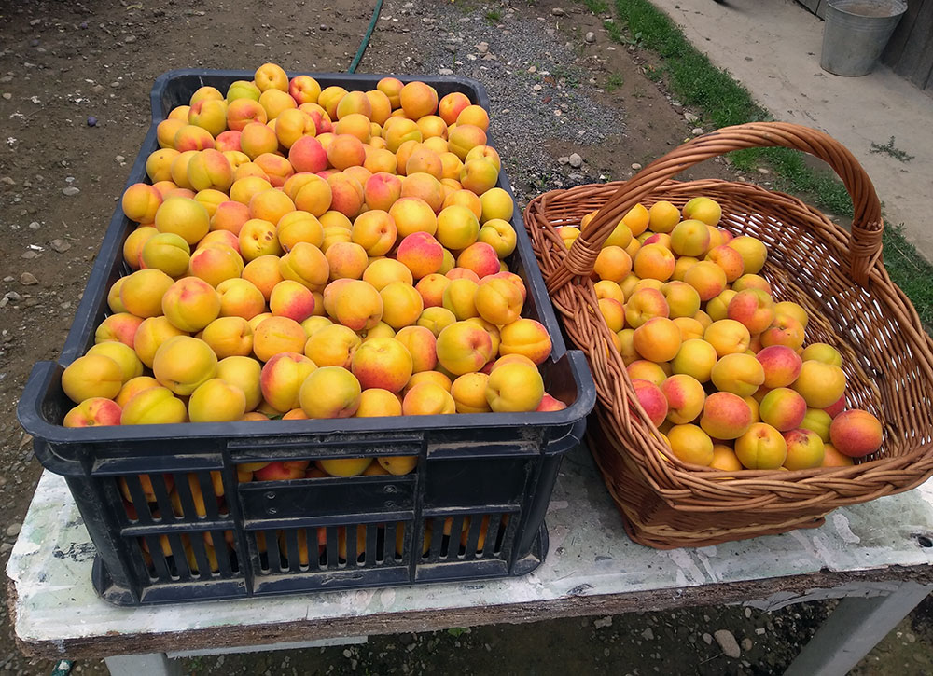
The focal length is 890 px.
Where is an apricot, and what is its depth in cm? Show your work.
Location: (154, 408)
Endpoints: (120, 413), (184, 406)
Size in the image = sqrt((184 - 120)^2 + (413 - 406)^2) = 64 px
Real size: about 4.7 cm
Depth = focal length * real size / size in the image = 890 * 4.7 / 64 = 65.4 cm
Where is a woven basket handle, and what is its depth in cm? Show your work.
Location: (726, 144)
Endpoints: (577, 237), (866, 175)
Size in the image = sqrt((866 - 577)^2 + (237 - 175)^2) = 296 px
Real size: about 25.7 cm
Depth = focal length * real size / size in the image = 890 * 25.7 / 296 = 77.3 cm
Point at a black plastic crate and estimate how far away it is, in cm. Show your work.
Location: (288, 517)
Endpoints: (36, 452), (554, 471)
Size in the image = sqrt((554 - 36)^2 + (471 - 452)^2) = 518 px
Real size: about 39.1 cm
Depth = focal length * real size / size in the image = 890 * 39.1 / 518 = 67.2 cm
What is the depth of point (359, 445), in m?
0.629
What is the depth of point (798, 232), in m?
1.021
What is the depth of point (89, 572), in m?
0.724
